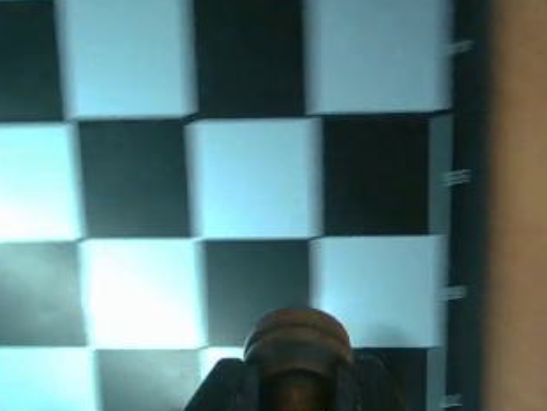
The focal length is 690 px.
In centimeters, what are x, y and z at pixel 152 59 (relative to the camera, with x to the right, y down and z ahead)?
(-3.1, -3.7, 17.4)

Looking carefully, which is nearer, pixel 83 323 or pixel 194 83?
pixel 194 83

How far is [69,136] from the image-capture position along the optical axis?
181 mm

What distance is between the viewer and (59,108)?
179 millimetres

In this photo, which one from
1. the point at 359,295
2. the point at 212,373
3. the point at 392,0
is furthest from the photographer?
the point at 359,295

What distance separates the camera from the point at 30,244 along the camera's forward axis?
0.623ft

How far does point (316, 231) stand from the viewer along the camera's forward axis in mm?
183

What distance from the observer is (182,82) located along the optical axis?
17.5cm

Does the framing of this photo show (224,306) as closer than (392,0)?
No

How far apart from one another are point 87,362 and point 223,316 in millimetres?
41

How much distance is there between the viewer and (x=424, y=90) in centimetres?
17.1

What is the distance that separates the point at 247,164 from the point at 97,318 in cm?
6.1

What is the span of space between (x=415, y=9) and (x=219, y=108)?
0.180 feet

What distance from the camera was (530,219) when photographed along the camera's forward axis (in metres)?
0.194

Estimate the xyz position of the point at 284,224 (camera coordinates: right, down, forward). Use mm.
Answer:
(3, 5, 183)

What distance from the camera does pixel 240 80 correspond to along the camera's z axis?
17.3 centimetres

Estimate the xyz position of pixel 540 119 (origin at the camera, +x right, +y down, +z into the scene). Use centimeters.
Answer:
(7.3, -2.4, 18.6)

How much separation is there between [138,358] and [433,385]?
8.2 cm

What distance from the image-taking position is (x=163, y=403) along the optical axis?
200 mm

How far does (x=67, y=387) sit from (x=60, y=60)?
0.301ft

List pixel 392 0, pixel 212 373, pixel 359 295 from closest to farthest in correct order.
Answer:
pixel 212 373
pixel 392 0
pixel 359 295

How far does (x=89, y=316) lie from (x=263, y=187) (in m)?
0.061
